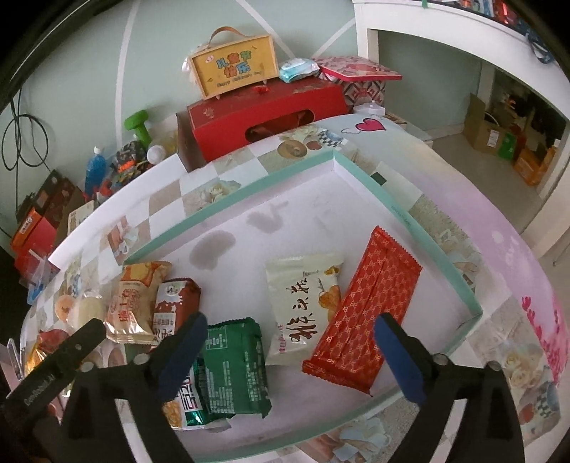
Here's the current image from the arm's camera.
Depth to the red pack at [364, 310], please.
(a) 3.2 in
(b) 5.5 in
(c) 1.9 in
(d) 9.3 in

b

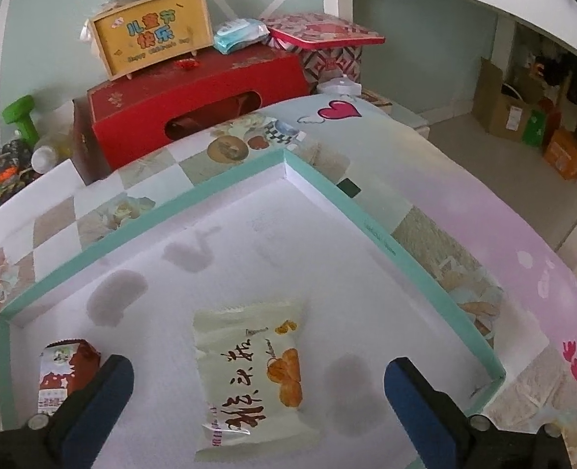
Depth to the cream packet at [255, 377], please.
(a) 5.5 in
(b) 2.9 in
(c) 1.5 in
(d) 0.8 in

a

